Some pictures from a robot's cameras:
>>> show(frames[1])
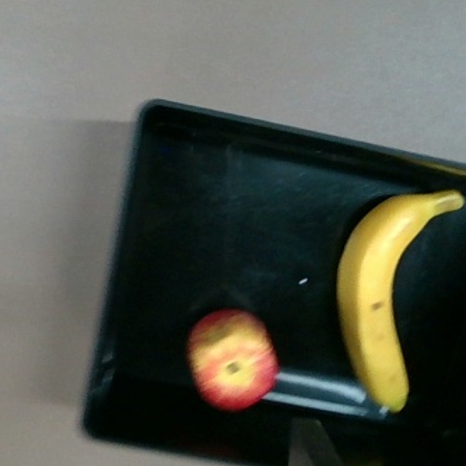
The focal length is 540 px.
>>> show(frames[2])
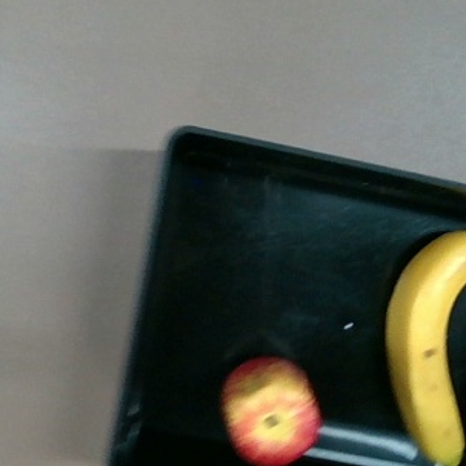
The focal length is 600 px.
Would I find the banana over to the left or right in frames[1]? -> right
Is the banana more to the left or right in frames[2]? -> right
